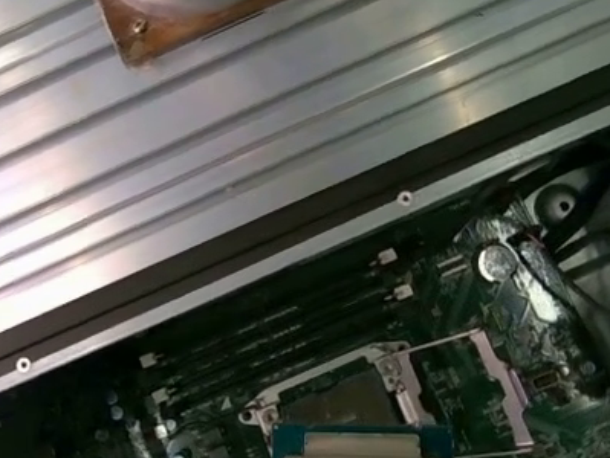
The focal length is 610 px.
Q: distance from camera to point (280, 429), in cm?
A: about 15.6 cm
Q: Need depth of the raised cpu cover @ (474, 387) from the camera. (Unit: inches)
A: about 13.1 in
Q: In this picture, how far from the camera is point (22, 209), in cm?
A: about 38.5 cm
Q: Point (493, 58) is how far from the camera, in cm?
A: about 38.4 cm
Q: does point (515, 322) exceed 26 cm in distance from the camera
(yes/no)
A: yes
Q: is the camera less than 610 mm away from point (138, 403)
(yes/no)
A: yes
